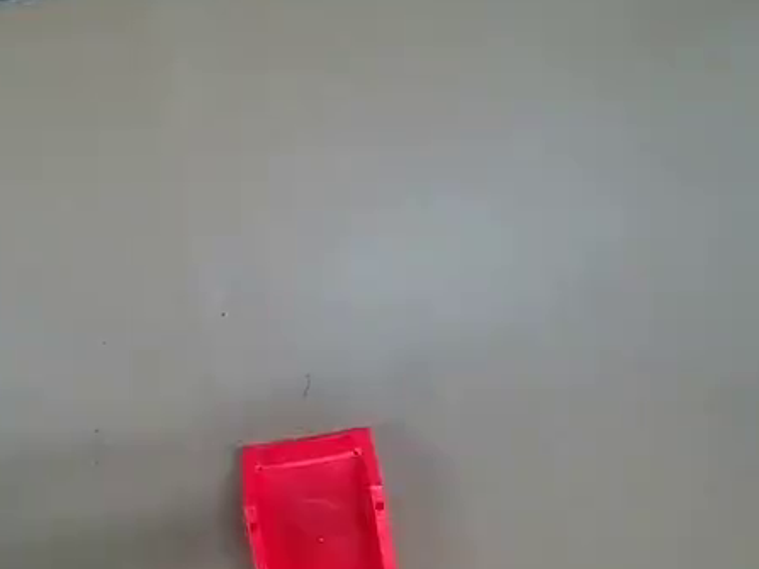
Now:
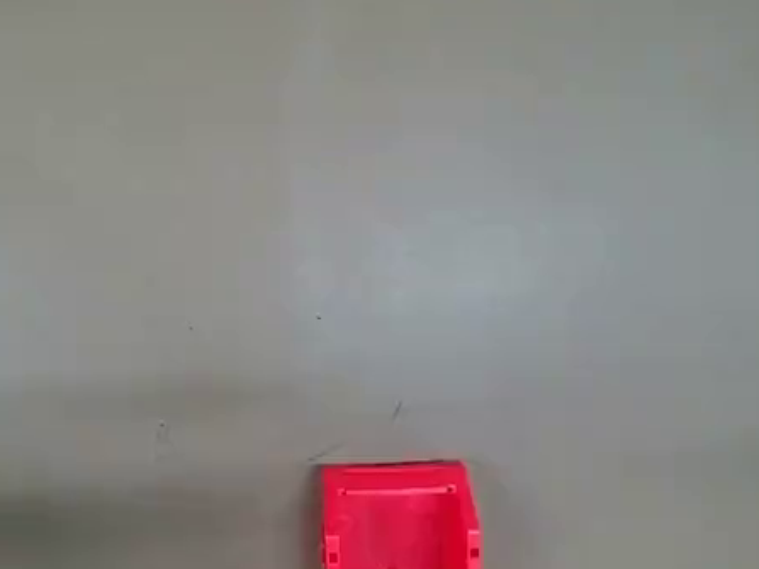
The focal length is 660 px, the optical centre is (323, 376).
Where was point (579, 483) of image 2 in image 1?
[481, 432]
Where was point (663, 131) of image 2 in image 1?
[510, 103]
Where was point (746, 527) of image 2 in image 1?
[640, 453]
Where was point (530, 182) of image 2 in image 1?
[396, 165]
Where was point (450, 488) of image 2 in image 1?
[356, 451]
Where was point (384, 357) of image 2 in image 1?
[286, 341]
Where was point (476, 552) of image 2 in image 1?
[381, 505]
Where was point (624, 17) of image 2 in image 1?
[459, 5]
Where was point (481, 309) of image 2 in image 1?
[367, 287]
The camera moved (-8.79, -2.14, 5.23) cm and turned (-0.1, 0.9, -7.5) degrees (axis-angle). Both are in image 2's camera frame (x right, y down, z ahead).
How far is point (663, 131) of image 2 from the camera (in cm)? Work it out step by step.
In image 1: (510, 103)
Lens distortion: small
Corrected for the turn = (510, 103) rotated by (0.1, -0.9, 7.5) degrees = (533, 129)
Shift in x = 533 - 663 = -130 px
Pixels from centre = 533 - 323 = 210 px
Depth = (focal length × move right - pixels from centre × move ahead) / shift = (660 × (-8.79) - 210 × 5.23) / (-130) = (-5801.4 - 1098.3) / (-130) = -6899.7 / (-130) = 53.1 cm
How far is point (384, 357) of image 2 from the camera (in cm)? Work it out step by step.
In image 1: (286, 341)
Lens distortion: small
Corrected for the turn = (286, 341) rotated by (0.1, -0.9, 7.5) degrees = (281, 335)
Shift in x = 281 - 384 = -103 px
Pixels from centre = 281 - 323 = -42 px
Depth = (focal length × move right - pixels from centre × move ahead) / shift = (660 × (-8.79) - (-42) × 5.23) / (-103) = (-5801.4 - (-219.66)) / (-103) = -5581.74 / (-103) = 54.2 cm
